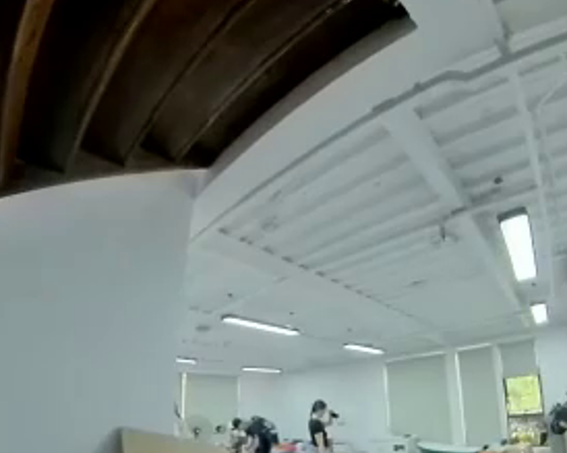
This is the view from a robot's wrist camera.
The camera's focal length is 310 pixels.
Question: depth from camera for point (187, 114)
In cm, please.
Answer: 140.2 cm from the camera.

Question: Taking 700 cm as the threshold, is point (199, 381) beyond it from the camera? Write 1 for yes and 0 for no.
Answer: 0

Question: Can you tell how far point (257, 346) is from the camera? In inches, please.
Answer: Close to 181.0 in.

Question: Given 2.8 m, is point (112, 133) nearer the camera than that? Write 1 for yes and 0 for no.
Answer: 1

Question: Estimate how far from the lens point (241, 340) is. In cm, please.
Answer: Roughly 446.2 cm.

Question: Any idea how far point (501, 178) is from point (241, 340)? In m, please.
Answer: My estimate is 3.925 m.

